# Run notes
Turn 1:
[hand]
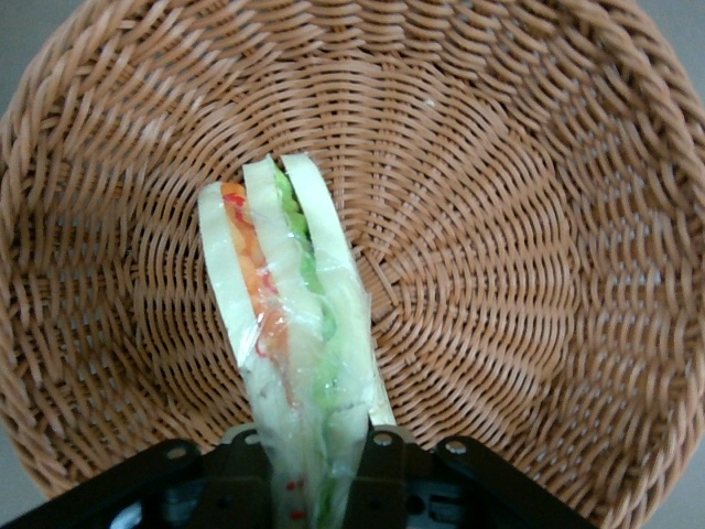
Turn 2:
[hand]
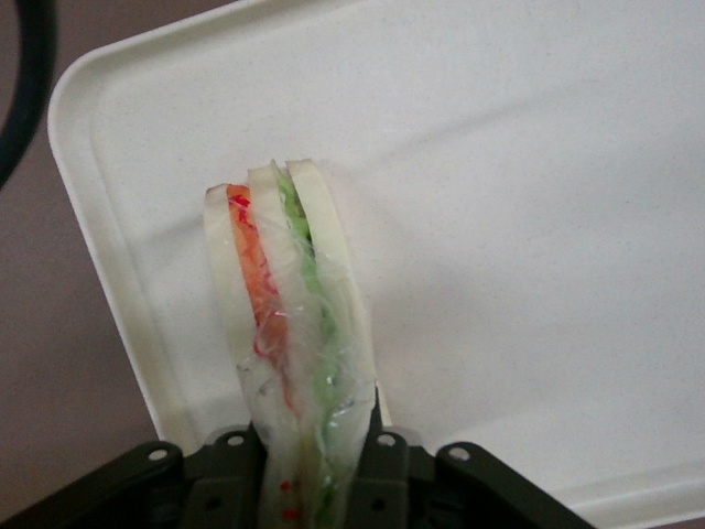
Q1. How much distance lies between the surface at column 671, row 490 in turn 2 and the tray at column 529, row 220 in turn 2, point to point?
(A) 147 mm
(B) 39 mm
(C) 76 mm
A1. A

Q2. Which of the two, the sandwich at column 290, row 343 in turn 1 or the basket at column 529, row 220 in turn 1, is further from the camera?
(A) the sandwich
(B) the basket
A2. B

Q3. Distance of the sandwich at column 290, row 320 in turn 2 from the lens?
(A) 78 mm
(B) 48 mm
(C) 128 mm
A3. C

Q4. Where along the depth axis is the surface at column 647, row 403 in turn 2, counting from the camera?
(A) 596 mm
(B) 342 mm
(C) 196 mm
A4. C

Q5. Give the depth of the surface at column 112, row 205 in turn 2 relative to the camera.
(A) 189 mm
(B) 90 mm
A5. A

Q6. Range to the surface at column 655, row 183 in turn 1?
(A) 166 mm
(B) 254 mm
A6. A

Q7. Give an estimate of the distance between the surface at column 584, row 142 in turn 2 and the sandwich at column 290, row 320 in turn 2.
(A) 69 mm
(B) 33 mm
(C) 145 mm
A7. C

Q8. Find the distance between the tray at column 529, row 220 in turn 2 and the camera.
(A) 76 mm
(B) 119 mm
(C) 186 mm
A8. C

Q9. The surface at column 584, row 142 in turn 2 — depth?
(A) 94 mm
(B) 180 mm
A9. B

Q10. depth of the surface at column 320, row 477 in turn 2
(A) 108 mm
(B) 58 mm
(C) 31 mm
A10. A

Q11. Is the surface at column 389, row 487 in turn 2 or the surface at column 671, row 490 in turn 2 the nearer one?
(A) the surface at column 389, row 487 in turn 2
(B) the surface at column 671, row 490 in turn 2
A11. A

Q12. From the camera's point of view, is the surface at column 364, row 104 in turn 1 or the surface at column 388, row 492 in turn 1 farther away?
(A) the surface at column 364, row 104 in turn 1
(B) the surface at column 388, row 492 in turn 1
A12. A

